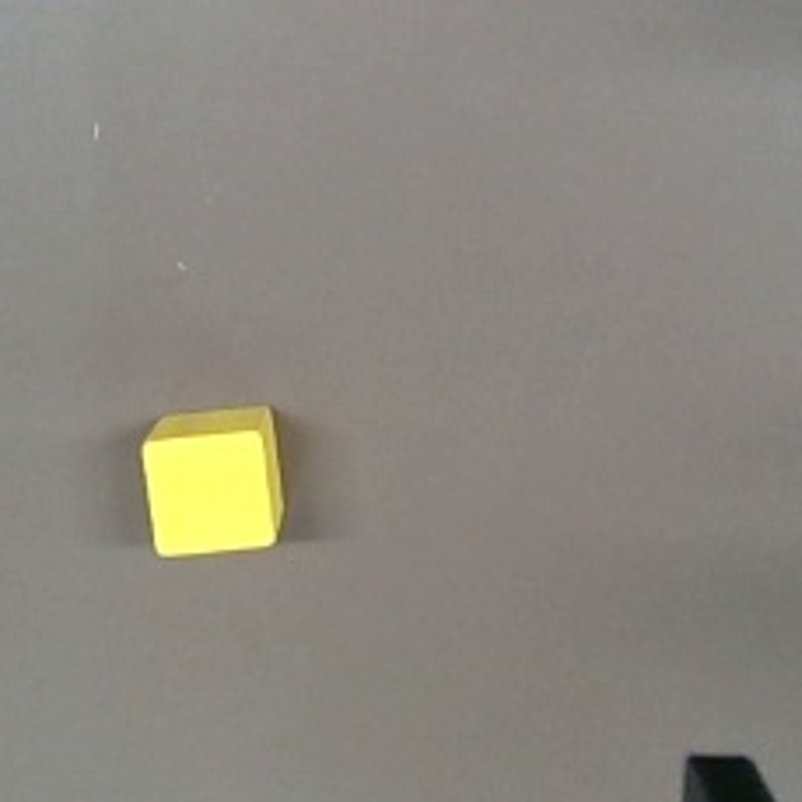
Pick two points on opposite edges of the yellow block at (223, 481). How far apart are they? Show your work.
Real size ≈ 5.2 cm
Edges: (150, 489), (279, 475)
Size in pixels = √((279 − 150)² + (489 − 475)²) = 130 px
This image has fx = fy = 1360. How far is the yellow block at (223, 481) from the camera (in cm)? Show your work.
Depth = focal length × real size ÷ size in pixels = 1360 × 5.2 ÷ 130 = 54.4 cm
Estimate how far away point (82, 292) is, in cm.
58.7
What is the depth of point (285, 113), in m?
0.574
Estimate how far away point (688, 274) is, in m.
0.583
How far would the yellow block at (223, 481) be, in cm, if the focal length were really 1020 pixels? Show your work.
Depth = focal length × real size ÷ size in pixels = 1020 × 5.2 ÷ 130 = 40.8 cm
